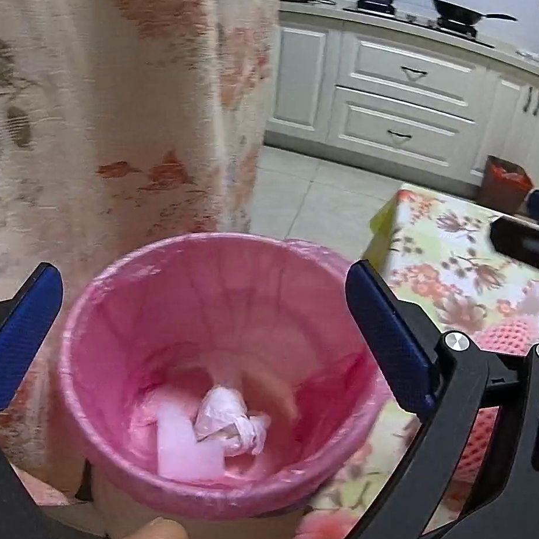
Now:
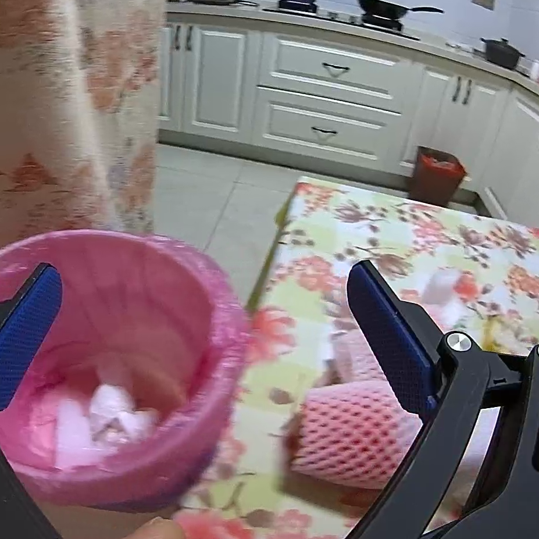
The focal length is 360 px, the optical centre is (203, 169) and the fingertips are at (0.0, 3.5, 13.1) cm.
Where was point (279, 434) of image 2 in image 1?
[402, 435]
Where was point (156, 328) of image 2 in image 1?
[276, 331]
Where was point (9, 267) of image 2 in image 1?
[142, 269]
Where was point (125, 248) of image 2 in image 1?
[266, 252]
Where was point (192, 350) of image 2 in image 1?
[319, 354]
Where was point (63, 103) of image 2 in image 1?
[207, 100]
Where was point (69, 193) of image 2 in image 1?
[202, 193]
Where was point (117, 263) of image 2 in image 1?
[254, 266]
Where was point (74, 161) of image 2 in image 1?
[210, 161]
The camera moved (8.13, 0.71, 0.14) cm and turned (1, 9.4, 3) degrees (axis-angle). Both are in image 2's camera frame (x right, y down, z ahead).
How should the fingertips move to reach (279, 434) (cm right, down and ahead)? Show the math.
Match in image 1: (402, 435)
Lens distortion: too large to triangulate
Estimated depth ≈ 22.5 cm
Right of the camera ≈ 6.0 cm
Down from the camera ≈ 21.1 cm
From the fingertips = (right, down, depth) - fingertips = (6.0, 21.1, 22.5) - (0.0, 3.5, 13.1) = (6.0, 17.6, 9.4) cm
Would closing now pinch that exact spot? no
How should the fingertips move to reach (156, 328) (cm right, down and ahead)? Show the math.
Match in image 1: (276, 331)
Lens distortion: too large to triangulate
Estimated depth ≈ 35.4 cm
Right of the camera ≈ -5.0 cm
Down from the camera ≈ 16.8 cm
From the fingertips = (right, down, depth) - fingertips = (-5.0, 16.8, 35.4) - (0.0, 3.5, 13.1) = (-5.0, 13.3, 22.3) cm
Would closing now pinch that exact spot? no
